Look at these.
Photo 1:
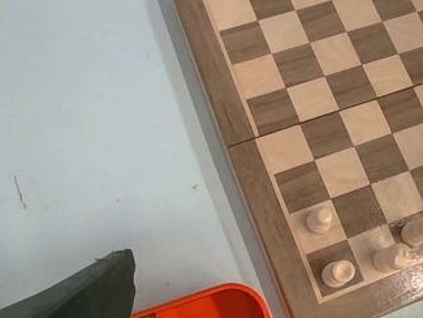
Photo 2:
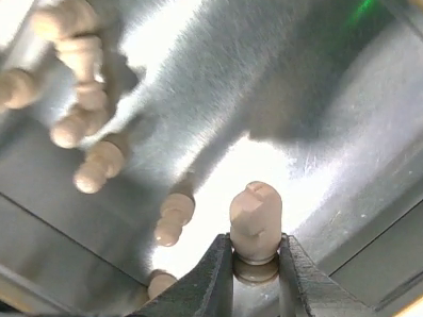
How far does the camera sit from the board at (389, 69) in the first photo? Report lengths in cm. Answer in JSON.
{"value_cm": 37}
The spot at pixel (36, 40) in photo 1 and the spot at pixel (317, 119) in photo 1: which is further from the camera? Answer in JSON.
{"value": "spot at pixel (36, 40) in photo 1"}
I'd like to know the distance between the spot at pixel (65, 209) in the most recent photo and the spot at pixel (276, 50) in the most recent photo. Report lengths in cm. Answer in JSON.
{"value_cm": 13}
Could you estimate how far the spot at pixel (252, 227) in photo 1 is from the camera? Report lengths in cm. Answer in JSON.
{"value_cm": 35}
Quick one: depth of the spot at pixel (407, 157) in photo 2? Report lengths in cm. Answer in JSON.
{"value_cm": 18}
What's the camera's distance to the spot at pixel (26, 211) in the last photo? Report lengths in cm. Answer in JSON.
{"value_cm": 22}
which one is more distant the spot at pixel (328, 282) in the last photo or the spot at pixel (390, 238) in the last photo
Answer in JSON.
{"value": "spot at pixel (390, 238) in the last photo"}
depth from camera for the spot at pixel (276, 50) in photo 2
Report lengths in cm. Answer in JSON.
{"value_cm": 17}
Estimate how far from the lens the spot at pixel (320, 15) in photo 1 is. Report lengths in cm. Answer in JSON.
{"value_cm": 39}
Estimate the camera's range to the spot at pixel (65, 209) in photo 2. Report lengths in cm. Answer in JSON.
{"value_cm": 22}
